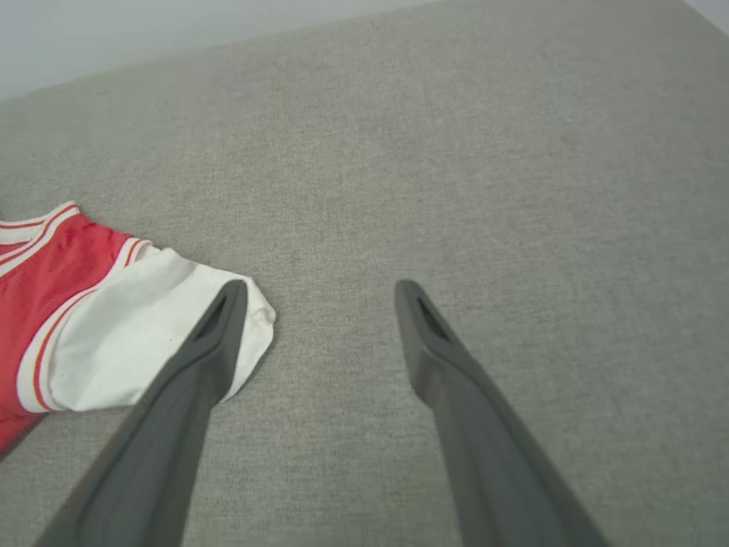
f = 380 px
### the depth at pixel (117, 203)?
roughly 24.3 centimeters

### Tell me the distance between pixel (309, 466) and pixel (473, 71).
roughly 28.8 centimeters

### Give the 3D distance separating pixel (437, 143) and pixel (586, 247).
roughly 10.6 centimeters

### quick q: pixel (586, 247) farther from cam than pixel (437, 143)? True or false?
false

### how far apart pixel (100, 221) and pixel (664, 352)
roughly 33.2 centimeters

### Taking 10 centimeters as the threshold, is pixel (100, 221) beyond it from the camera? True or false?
true

